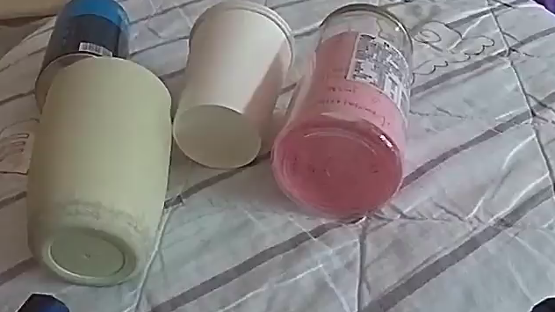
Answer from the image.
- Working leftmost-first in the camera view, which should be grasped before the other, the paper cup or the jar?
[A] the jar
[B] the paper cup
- [B]
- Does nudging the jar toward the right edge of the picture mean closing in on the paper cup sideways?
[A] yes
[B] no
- [B]
